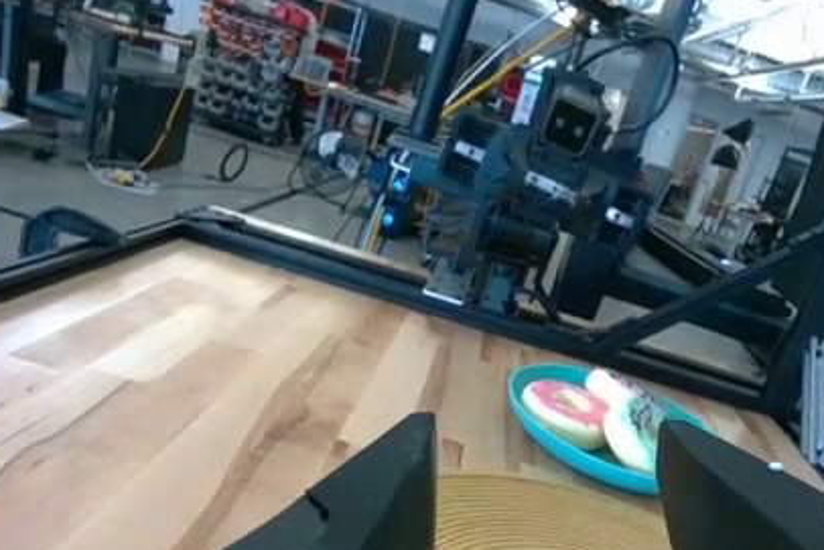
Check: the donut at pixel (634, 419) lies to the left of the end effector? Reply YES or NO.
NO
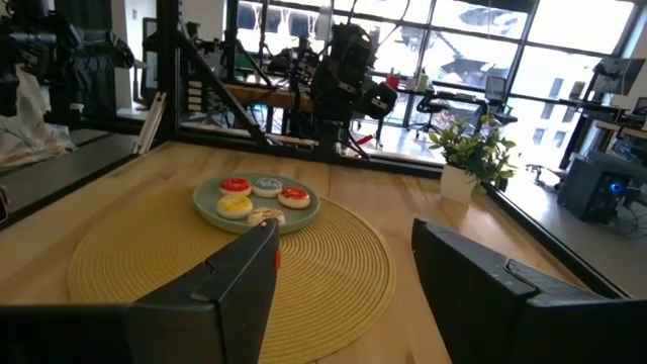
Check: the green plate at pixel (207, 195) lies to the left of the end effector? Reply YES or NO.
YES
